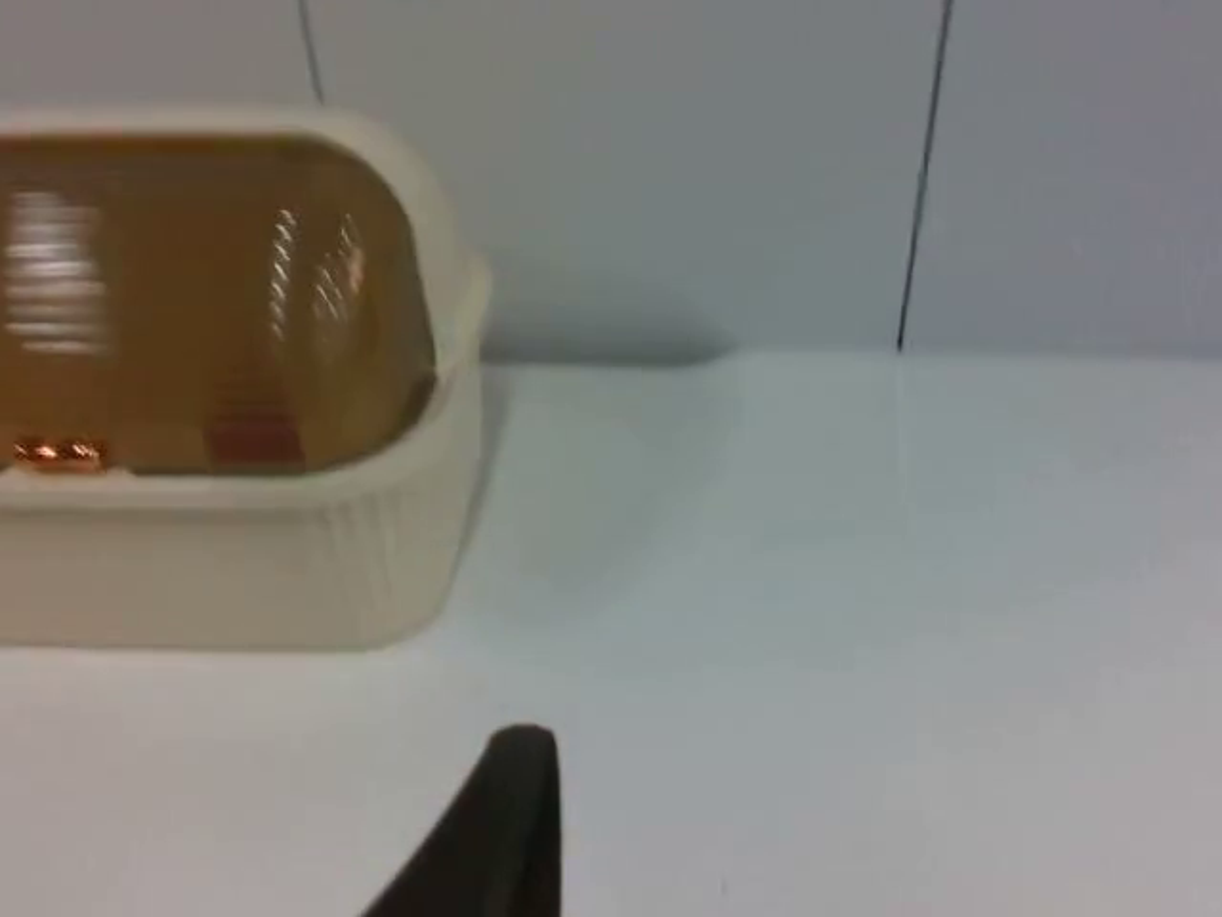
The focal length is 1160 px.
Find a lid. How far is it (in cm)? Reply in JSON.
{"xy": [214, 310], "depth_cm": 53.3}
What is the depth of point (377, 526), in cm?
57.4
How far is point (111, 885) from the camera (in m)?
0.518
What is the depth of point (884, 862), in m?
0.506
